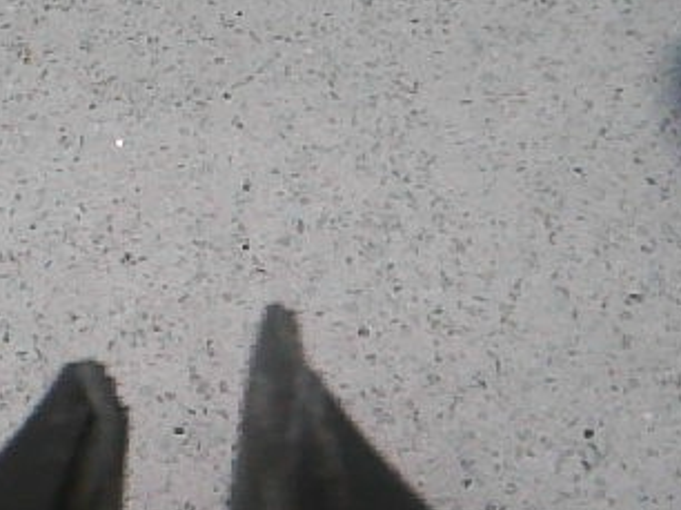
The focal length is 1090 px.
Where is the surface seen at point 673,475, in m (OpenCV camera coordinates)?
(0.080, 0.053, 0.284)

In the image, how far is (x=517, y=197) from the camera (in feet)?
1.044

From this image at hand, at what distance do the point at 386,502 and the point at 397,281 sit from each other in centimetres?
21.2

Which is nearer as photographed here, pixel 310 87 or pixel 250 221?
pixel 250 221

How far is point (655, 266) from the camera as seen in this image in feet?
1.020

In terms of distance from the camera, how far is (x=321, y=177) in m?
0.317

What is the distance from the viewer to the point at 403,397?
28.8cm

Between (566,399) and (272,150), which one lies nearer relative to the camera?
(566,399)

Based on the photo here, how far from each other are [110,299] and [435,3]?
0.468 feet

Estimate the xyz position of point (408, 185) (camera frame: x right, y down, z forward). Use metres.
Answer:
(0.019, -0.020, 0.317)

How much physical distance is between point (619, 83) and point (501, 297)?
83mm

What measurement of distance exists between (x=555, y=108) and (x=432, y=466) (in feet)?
0.384

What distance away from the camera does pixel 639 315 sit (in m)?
0.304

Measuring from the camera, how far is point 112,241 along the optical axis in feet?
0.992

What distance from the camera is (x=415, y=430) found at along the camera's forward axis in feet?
0.931

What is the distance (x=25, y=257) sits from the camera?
11.75 inches

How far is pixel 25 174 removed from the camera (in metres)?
0.311

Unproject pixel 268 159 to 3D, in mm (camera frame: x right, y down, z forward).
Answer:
(-21, -28, 319)

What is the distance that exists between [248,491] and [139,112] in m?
0.227

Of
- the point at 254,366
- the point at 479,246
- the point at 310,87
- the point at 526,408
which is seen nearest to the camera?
the point at 254,366

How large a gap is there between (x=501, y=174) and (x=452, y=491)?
0.094 metres

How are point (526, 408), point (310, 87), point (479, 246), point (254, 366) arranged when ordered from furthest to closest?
1. point (310, 87)
2. point (479, 246)
3. point (526, 408)
4. point (254, 366)

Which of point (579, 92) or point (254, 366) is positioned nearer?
point (254, 366)
